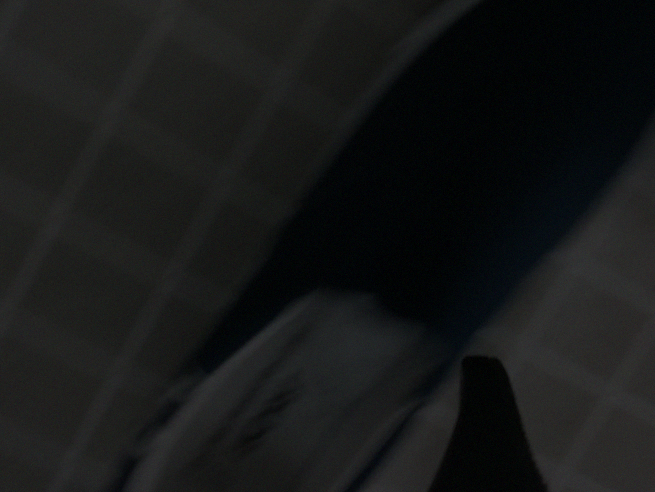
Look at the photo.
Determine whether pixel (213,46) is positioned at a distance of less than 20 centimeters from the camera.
no

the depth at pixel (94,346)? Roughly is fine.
26 centimeters

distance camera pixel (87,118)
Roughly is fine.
25 centimeters

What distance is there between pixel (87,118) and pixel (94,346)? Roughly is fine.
9 centimeters

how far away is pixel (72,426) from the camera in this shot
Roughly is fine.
26 centimeters

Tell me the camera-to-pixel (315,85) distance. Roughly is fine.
25 centimeters

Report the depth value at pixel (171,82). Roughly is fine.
24 centimeters

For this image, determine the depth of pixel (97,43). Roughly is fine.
24 centimeters

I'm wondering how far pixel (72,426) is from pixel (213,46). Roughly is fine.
16 centimeters

